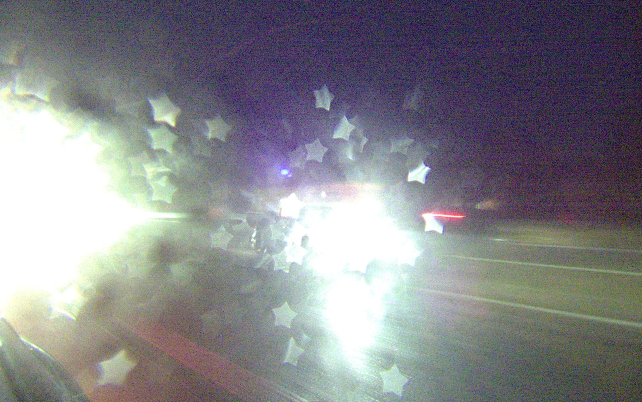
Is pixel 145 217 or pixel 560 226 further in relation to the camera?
pixel 145 217

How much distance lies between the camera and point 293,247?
9.05 metres

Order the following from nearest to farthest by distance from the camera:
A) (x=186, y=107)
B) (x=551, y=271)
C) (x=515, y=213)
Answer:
(x=186, y=107) < (x=551, y=271) < (x=515, y=213)

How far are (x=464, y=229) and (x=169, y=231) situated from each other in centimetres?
1571

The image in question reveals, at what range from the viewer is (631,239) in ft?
33.2

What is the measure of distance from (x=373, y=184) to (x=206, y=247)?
2130 cm

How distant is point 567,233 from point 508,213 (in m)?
1.92

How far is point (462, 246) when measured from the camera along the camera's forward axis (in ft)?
34.3

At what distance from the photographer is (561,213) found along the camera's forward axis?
44.4 feet

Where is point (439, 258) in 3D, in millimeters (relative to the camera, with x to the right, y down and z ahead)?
(3273, 1492, 8814)

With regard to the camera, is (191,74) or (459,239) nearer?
(191,74)

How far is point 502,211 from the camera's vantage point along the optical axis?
12609 mm

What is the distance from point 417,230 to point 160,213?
32.6 metres

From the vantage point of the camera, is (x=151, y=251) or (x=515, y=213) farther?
(x=515, y=213)

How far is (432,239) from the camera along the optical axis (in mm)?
12788

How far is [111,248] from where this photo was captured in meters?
12.0

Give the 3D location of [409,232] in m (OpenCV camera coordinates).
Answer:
(4.14, 1.42, 14.84)

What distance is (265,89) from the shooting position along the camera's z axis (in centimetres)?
127

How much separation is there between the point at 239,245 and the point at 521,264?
24.0 ft

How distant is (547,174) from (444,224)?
4171 cm

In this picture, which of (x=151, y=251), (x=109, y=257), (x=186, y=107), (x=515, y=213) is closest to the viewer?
(x=186, y=107)

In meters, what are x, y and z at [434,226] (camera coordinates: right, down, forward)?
(5.07, 1.10, 14.23)

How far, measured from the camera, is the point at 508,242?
11734mm
